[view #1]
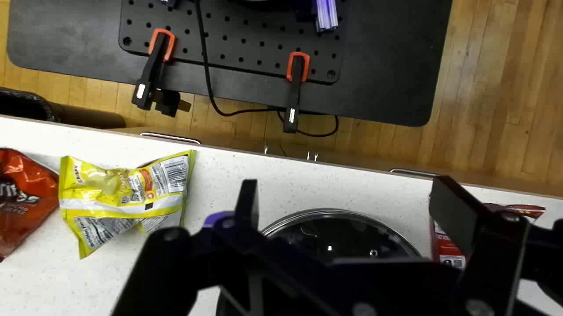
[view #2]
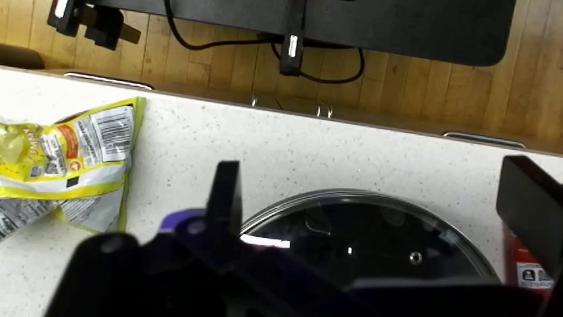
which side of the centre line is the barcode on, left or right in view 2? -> left
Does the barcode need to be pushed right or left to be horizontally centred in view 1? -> right
